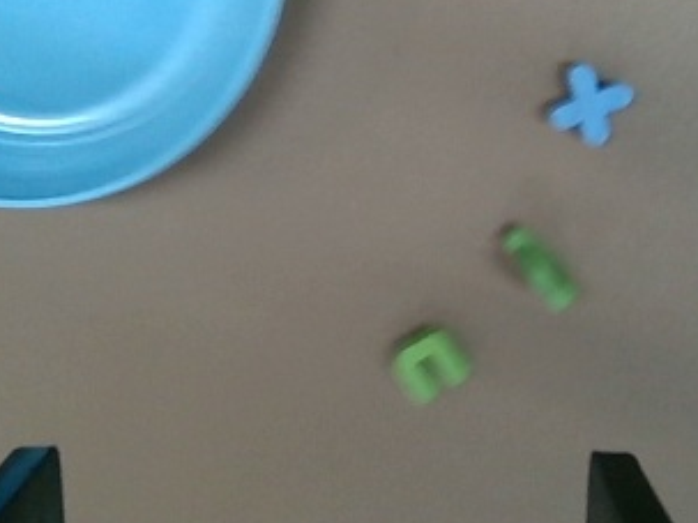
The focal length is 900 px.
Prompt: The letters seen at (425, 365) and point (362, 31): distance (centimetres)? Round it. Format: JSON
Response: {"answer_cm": 13}

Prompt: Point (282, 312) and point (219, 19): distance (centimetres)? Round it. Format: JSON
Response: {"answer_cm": 12}

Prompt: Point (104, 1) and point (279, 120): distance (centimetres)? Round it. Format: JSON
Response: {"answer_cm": 8}

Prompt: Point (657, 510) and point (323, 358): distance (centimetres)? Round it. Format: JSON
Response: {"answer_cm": 24}

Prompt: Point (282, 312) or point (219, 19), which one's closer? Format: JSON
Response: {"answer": "point (219, 19)"}

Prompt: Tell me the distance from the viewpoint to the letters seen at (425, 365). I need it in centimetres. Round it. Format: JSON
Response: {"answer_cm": 36}

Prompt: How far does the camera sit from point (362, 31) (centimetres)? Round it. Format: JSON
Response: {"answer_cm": 32}

